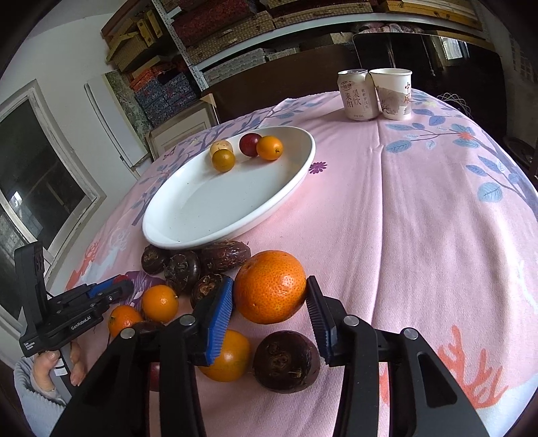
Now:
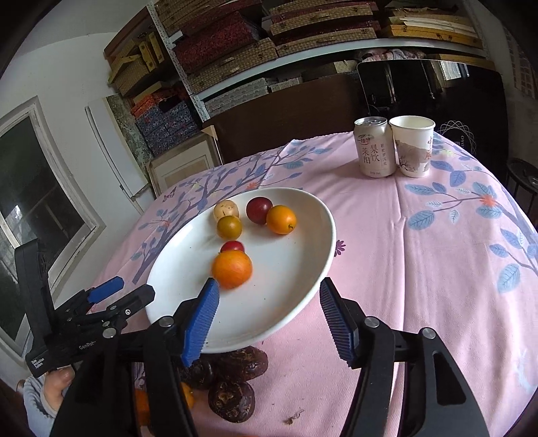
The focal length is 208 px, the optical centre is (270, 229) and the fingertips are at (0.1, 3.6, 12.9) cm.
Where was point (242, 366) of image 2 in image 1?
[223, 249]
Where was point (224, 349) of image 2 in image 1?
[208, 238]
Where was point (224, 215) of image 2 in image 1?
[219, 149]
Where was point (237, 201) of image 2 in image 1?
[232, 141]
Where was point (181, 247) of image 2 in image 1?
[179, 183]
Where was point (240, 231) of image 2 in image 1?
[233, 163]
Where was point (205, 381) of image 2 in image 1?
[189, 279]
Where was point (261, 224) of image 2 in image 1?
[253, 156]
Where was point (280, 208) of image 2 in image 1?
[269, 138]
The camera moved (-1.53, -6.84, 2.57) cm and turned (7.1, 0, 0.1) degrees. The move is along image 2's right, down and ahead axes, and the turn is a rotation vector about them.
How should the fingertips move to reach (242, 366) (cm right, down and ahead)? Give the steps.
In image 1: (223, 249)
Lens distortion: too large to triangulate
Estimated depth ~ 13.3 cm
Right of the camera ~ -2.2 cm
Down from the camera ~ 10.5 cm
Offset = (right, down, depth) - fingertips = (-2.2, 10.5, 13.3) - (0.1, 3.6, 12.9) = (-2.3, 6.9, 0.4) cm
Between the fingers? no
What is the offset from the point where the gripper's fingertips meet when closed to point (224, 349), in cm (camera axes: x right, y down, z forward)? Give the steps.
In image 1: (208, 238)
Lens distortion: too large to triangulate
Estimated depth ~ 14.4 cm
Right of the camera ~ -3.7 cm
Down from the camera ~ 9.6 cm
Offset = (right, down, depth) - fingertips = (-3.7, 9.6, 14.4) - (0.1, 3.6, 12.9) = (-3.8, 6.0, 1.5) cm
Between the fingers? no
